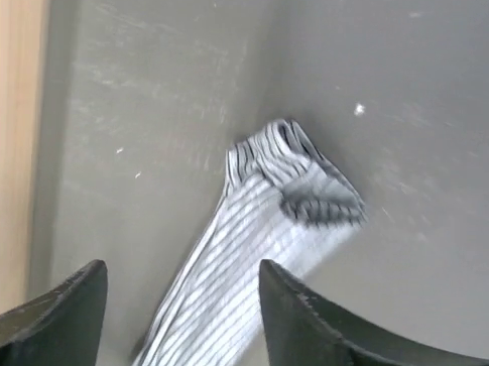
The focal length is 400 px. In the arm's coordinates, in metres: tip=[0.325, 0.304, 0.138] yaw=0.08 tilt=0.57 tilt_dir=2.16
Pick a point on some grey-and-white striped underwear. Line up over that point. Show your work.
Grey-and-white striped underwear: pixel (287, 208)
Where the gripper would land: (237, 183)
Gap right in the image ≈ 0.032 m
Gap up in the image ≈ -0.009 m
Image right, in the arm's axes = (cos(yaw), sin(yaw)) = (cos(0.08), sin(0.08)) = (0.997, 0.080)
Image up, in the arm's axes = (-sin(yaw), cos(yaw)) = (-0.080, 0.997)
Move = gap right × image right + gap up × image up = 0.032 × (0.997, 0.080) + (-0.009) × (-0.080, 0.997) = (0.033, -0.006) m
Target = tip + move = (0.325, 0.304) + (0.033, -0.006) = (0.358, 0.298) m
Distance to move = √(0.033² + (-0.006)²) = 0.034 m
Lined up to begin with (within 0.02 m)? 0.034 ≥ 0.02, so no
